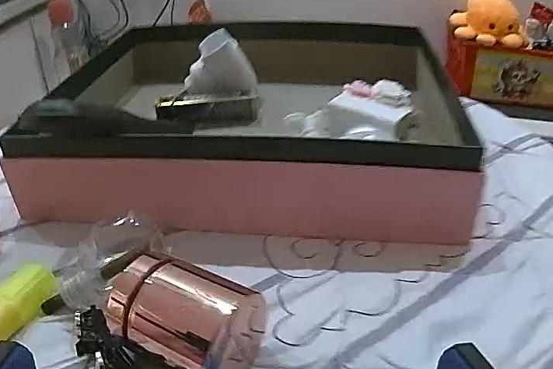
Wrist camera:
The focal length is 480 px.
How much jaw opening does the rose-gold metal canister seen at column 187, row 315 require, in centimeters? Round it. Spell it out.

Four centimetres

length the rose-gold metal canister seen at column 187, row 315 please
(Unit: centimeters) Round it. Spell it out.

Six centimetres

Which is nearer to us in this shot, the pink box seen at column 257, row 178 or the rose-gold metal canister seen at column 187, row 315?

The rose-gold metal canister

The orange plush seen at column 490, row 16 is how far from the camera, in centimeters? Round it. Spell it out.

Ninety-six centimetres

